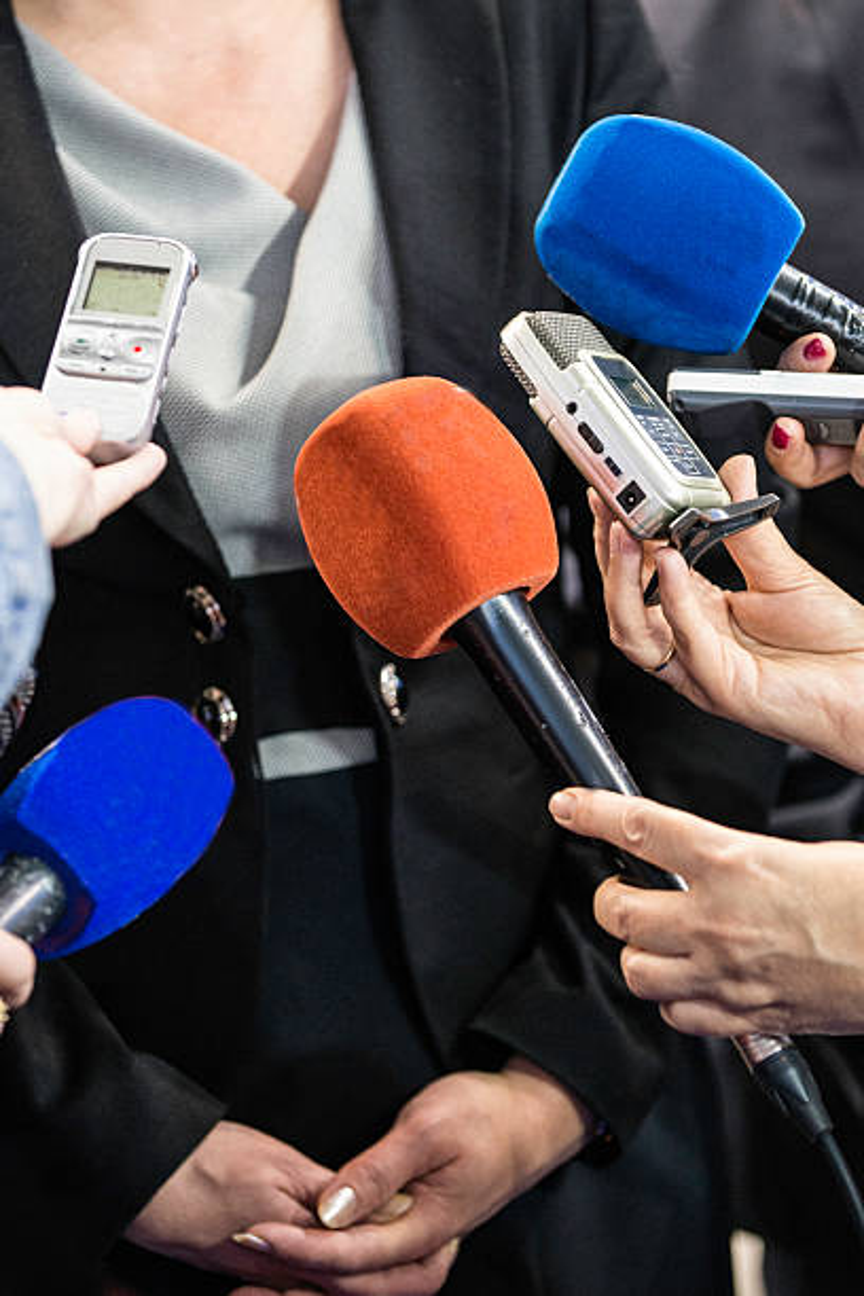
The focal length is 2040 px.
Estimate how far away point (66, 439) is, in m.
0.698
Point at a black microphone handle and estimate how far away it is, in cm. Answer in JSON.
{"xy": [602, 765], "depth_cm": 74.8}
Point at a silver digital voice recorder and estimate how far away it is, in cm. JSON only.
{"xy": [623, 437], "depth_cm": 72.4}
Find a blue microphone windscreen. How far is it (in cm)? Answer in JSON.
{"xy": [666, 234], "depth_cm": 76.5}
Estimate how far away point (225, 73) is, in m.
0.936
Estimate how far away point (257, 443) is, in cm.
89.9
